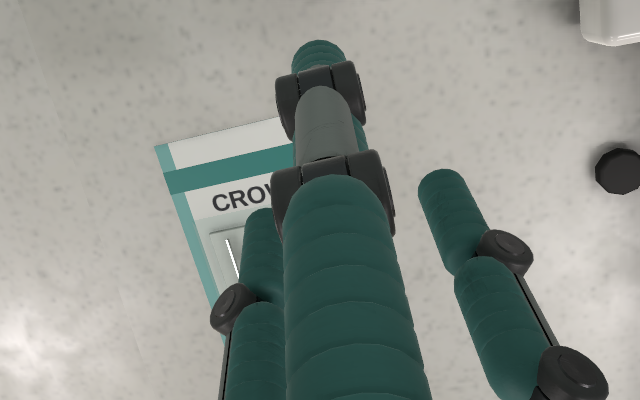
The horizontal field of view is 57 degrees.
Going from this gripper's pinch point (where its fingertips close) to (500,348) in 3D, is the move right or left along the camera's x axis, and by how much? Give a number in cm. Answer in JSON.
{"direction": "right", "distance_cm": 3.2}

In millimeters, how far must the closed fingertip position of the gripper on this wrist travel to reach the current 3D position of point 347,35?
115

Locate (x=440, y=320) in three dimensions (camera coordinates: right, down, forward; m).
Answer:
(0.064, 0.064, 0.312)

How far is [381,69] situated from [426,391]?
22.5cm

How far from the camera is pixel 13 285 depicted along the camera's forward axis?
1.067 feet

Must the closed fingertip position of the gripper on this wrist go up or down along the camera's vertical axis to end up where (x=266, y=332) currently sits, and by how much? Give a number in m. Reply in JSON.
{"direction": "down", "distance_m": 0.038}

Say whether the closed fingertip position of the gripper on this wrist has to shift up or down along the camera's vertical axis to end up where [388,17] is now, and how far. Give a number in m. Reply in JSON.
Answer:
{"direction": "up", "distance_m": 0.078}

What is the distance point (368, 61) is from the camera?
0.269m

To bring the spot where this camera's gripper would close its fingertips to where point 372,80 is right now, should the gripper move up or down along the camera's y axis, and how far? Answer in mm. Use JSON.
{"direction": "up", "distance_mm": 51}

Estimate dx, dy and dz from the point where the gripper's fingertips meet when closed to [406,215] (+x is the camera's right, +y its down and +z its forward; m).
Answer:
(0.035, 0.012, 0.117)

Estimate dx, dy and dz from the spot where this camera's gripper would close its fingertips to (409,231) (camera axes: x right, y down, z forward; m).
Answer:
(0.037, 0.020, 0.120)

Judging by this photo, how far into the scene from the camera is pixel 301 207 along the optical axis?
8.2 centimetres

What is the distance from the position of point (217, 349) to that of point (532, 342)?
0.232 m

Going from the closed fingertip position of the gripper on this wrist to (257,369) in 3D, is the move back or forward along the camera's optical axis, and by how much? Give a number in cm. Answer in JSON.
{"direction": "back", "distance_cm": 3.6}

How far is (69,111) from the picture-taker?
0.289 m

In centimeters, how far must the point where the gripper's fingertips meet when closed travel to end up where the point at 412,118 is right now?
11.2

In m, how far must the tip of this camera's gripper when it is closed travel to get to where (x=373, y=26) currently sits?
0.116

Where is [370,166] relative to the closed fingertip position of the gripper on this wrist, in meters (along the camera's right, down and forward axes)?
(0.000, -0.001, -0.086)

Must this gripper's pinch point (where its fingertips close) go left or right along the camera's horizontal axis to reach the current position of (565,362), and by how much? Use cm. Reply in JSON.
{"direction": "right", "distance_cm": 4.4}

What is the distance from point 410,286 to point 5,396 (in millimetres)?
252
